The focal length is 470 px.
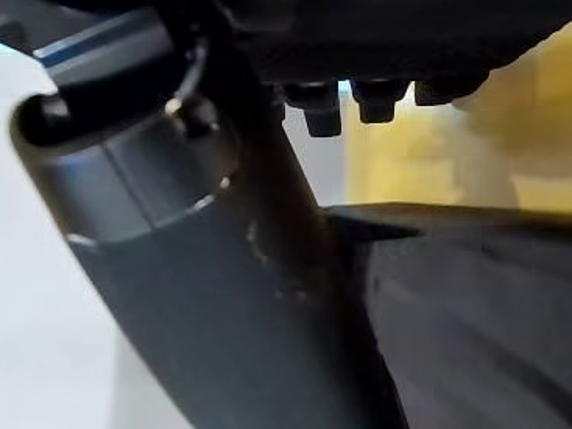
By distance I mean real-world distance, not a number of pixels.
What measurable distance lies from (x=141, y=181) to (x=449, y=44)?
0.050m

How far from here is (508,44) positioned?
73 mm

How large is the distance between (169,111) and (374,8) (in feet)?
0.094

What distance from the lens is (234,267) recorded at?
5.9 centimetres

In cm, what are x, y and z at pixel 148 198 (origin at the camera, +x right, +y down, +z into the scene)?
(-1.6, -0.2, 5.6)

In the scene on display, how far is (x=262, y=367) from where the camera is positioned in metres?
0.065

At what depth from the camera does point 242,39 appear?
0.222 ft

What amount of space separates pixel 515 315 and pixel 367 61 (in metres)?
0.080

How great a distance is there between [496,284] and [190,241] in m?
0.099

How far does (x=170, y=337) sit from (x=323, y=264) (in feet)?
0.077

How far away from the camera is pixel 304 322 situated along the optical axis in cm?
6.5

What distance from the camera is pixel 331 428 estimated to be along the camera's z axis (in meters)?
0.073

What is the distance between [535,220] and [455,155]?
0.234ft

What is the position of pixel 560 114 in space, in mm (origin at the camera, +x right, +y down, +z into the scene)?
(85, -31, 139)

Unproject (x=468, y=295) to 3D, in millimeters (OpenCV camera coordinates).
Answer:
(56, 25, 137)

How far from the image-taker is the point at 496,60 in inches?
3.23

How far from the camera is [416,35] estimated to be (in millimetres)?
67

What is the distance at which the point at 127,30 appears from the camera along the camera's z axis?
5.7cm
